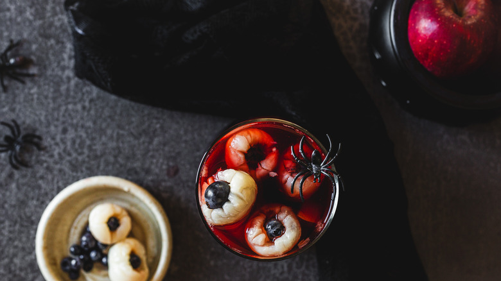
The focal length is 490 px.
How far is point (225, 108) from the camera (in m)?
0.393
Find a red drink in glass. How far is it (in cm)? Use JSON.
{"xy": [269, 183], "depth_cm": 29.4}
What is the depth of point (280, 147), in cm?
29.5
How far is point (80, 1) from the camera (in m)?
0.397
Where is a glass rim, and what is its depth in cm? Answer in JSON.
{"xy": [234, 127], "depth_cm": 29.2}
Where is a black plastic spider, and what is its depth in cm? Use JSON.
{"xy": [315, 167], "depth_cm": 27.6}
